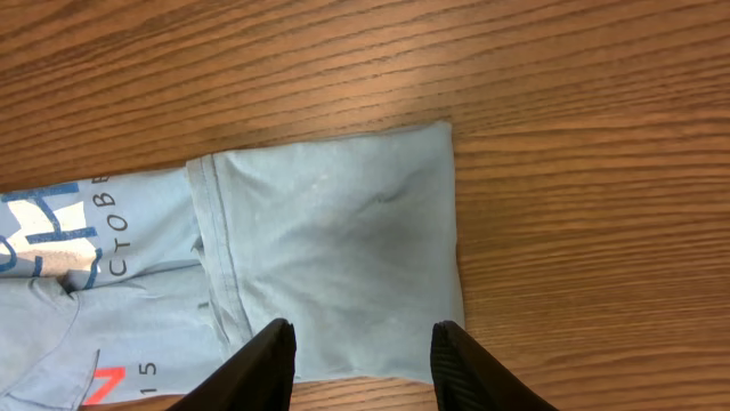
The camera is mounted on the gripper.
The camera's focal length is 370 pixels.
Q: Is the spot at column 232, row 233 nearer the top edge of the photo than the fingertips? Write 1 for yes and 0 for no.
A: 1.
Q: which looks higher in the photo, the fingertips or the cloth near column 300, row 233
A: The cloth near column 300, row 233.
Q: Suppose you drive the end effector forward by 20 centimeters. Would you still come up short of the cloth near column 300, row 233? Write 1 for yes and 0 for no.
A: 0
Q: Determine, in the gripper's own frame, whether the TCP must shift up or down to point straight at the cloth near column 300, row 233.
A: Down.
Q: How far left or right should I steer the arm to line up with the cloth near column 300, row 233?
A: 44 millimeters to the left.
